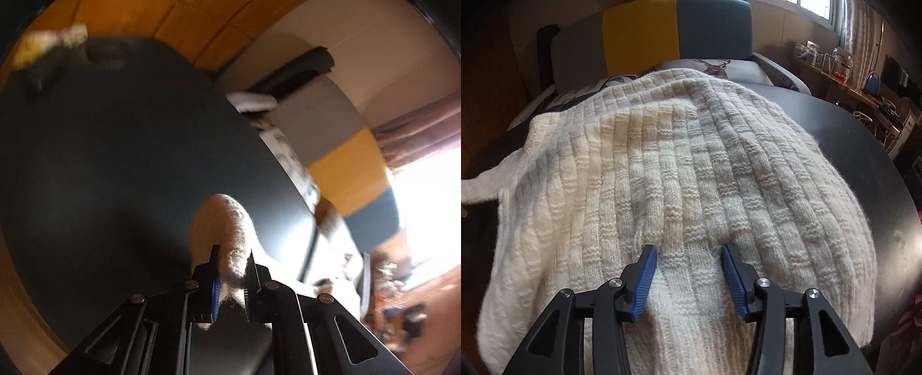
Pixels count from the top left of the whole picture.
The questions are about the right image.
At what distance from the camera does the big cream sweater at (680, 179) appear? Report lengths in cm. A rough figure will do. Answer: 13 cm
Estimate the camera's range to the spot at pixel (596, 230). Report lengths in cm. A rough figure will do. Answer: 12 cm
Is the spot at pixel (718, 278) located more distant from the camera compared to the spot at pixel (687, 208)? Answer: No
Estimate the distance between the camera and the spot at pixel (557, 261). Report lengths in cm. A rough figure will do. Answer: 11 cm
